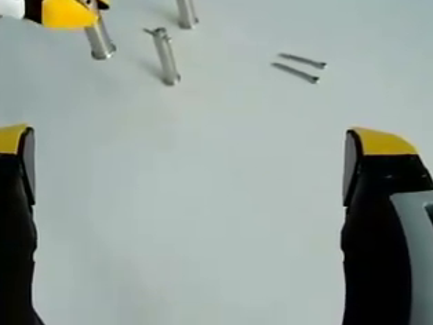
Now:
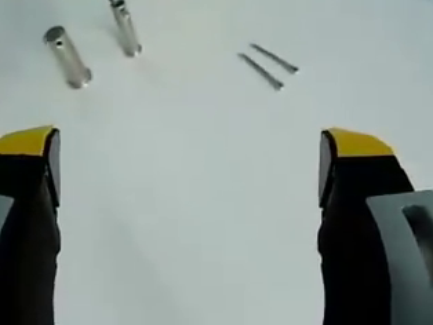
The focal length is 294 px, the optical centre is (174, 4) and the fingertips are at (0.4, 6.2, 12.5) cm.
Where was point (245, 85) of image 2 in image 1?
[284, 87]
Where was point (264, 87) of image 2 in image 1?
[301, 84]
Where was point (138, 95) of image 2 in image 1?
[192, 113]
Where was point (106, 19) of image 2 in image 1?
[140, 53]
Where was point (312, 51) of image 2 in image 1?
[331, 49]
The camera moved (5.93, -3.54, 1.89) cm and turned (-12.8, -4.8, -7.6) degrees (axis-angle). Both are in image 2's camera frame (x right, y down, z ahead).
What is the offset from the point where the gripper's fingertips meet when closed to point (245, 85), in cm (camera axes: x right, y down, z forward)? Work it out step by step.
In image 1: (284, 87)
Lens distortion: too large to triangulate
Estimated depth: about 24.1 cm
Right of the camera: about 6.1 cm
Down from the camera: about 7.0 cm
From the fingertips = (right, down, depth) - fingertips = (6.1, 7.0, 24.1) - (0.4, 6.2, 12.5) = (5.7, 0.8, 11.6) cm
Between the fingers? no
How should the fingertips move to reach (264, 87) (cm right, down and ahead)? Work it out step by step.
In image 1: (301, 84)
Lens distortion: too large to triangulate
Estimated depth: about 23.7 cm
Right of the camera: about 7.7 cm
Down from the camera: about 7.1 cm
From the fingertips = (right, down, depth) - fingertips = (7.7, 7.1, 23.7) - (0.4, 6.2, 12.5) = (7.3, 0.9, 11.2) cm
Between the fingers? no
